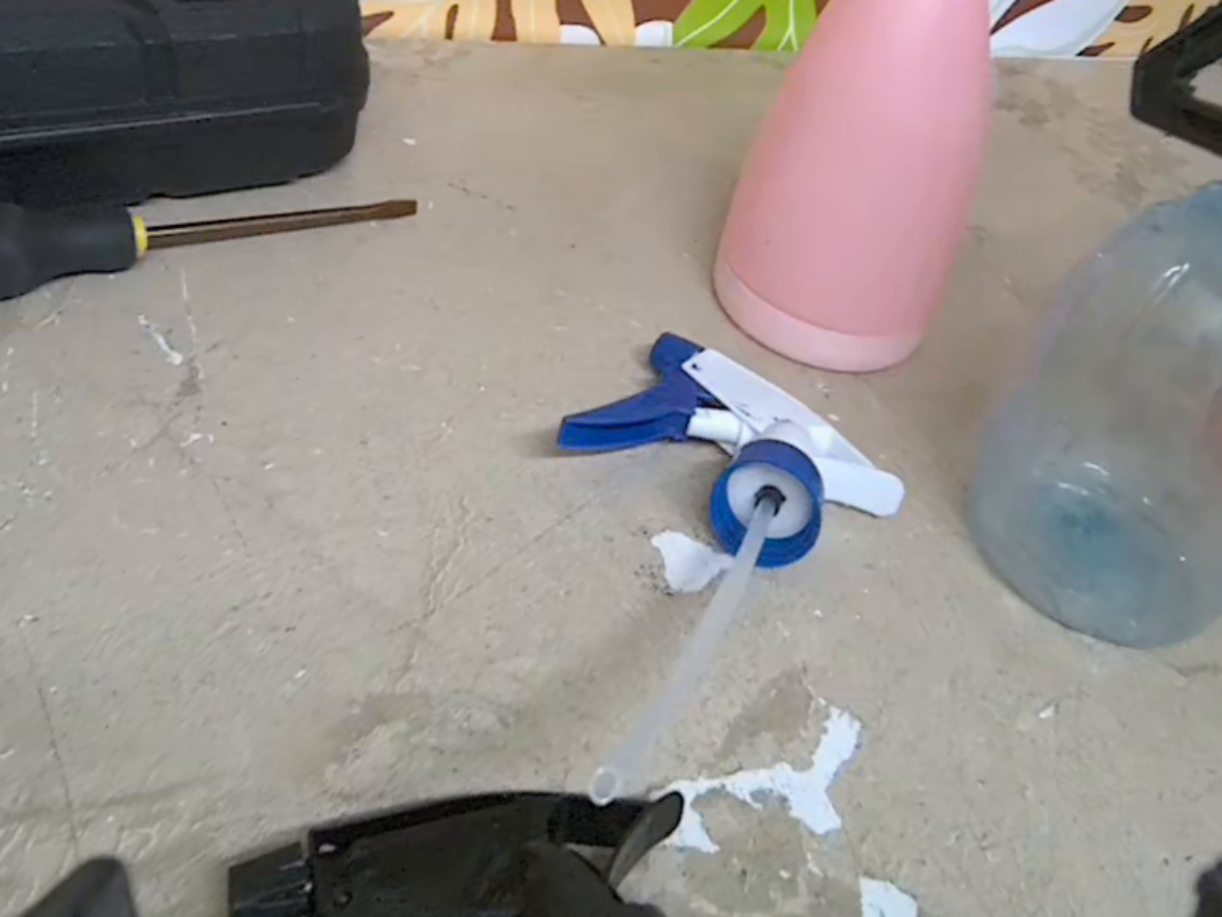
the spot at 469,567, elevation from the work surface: 0mm
